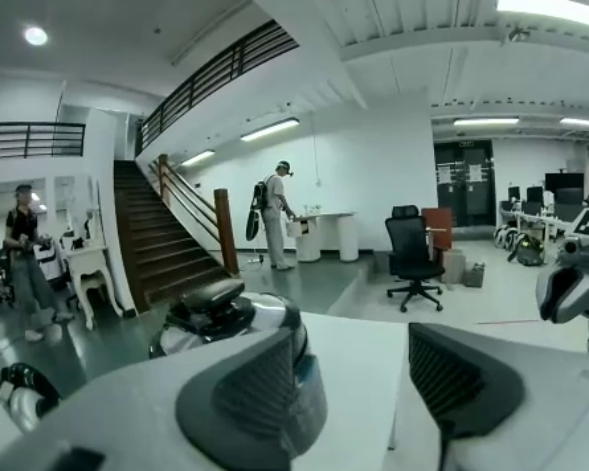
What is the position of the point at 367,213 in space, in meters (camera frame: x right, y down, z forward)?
(1.174, -0.362, 3.088)

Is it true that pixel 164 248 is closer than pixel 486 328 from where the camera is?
No

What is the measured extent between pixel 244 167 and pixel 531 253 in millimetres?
5635

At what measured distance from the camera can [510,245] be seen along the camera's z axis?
2493mm

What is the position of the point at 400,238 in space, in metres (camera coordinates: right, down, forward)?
(1.257, 0.043, 2.163)

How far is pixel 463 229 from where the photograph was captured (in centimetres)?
409.2

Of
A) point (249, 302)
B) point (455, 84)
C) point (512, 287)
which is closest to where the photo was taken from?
point (249, 302)

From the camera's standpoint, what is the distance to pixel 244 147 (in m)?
4.26

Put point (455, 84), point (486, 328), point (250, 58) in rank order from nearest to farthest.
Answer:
point (486, 328)
point (455, 84)
point (250, 58)

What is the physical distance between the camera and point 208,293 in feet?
0.94

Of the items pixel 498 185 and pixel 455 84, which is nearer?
pixel 455 84

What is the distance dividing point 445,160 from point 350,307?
4797mm

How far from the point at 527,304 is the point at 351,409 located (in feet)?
7.81

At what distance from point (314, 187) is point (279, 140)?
1199mm

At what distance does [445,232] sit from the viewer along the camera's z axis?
7.609ft

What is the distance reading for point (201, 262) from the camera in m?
3.02

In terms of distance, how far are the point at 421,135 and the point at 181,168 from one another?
6.18m

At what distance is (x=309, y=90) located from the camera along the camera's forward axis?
2564 millimetres

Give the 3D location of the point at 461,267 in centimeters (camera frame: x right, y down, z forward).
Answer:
(211.4, 44.3, 198.2)

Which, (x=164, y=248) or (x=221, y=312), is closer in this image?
(x=221, y=312)

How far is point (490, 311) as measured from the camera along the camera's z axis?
129.6cm

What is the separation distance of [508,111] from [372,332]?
443.7 centimetres

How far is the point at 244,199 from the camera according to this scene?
4472 millimetres
